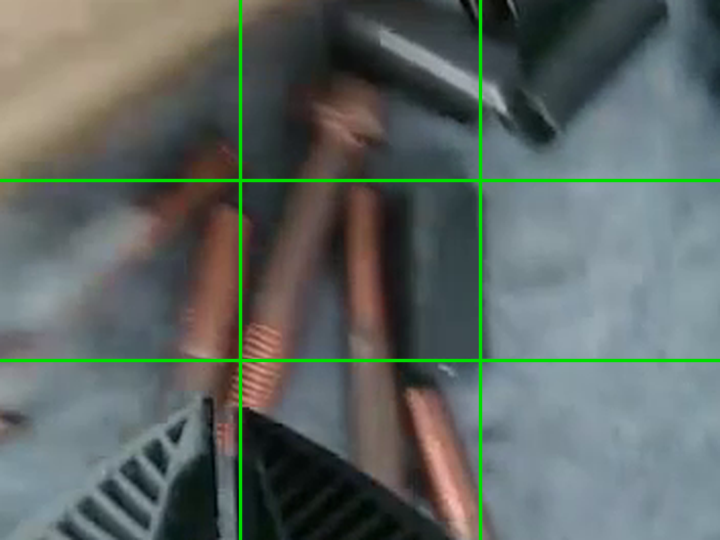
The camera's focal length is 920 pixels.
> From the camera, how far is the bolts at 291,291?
Estimated at 17.2 cm.
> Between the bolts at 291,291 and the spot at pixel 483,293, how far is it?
Looks like 3.6 cm.
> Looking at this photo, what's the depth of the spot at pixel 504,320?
Around 18.9 cm.
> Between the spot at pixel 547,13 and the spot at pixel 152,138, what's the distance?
Looks like 8.0 cm.
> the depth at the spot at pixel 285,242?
Estimated at 17.3 cm.
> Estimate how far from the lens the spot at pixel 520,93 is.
18.0 cm from the camera.
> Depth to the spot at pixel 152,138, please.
Approximately 18.0 cm.
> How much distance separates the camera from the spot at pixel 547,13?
Around 18.5 cm.
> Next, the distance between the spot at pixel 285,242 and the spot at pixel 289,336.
About 1.8 cm, straight-line.
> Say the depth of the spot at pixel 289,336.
That's 17.4 cm.
